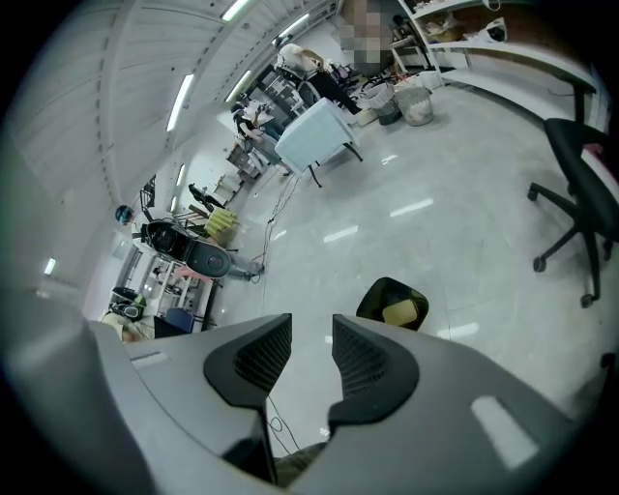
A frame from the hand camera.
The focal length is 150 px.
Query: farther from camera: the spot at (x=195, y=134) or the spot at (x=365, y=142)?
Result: The spot at (x=195, y=134)
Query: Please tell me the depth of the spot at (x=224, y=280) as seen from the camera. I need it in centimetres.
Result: About 256 centimeters
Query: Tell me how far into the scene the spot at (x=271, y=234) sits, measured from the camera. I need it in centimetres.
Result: About 196 centimeters
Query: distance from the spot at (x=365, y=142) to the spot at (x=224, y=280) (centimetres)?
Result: About 319 centimeters
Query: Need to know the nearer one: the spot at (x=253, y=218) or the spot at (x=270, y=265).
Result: The spot at (x=270, y=265)
